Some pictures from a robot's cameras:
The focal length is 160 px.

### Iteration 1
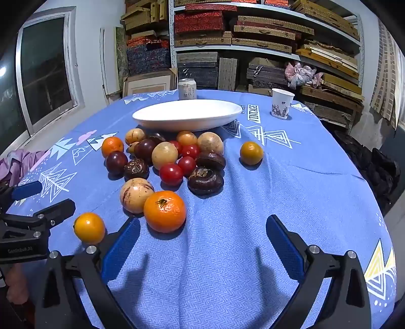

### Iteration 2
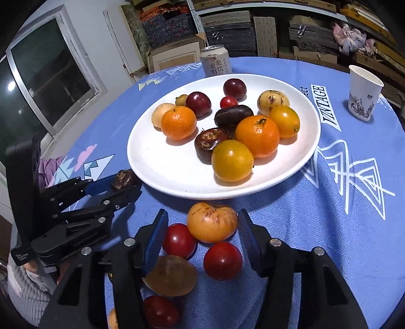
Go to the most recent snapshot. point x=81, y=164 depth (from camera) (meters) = 0.288
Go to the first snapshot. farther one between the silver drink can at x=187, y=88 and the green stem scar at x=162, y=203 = silver drink can
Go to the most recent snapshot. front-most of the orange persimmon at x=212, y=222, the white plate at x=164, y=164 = orange persimmon
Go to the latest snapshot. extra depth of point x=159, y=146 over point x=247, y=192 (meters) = 0.106
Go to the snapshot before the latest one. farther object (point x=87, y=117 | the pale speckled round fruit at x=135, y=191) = point x=87, y=117
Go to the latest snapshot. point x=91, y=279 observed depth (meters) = 0.043
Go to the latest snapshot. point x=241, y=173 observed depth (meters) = 0.130
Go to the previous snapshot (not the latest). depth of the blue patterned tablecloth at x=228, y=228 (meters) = 0.159
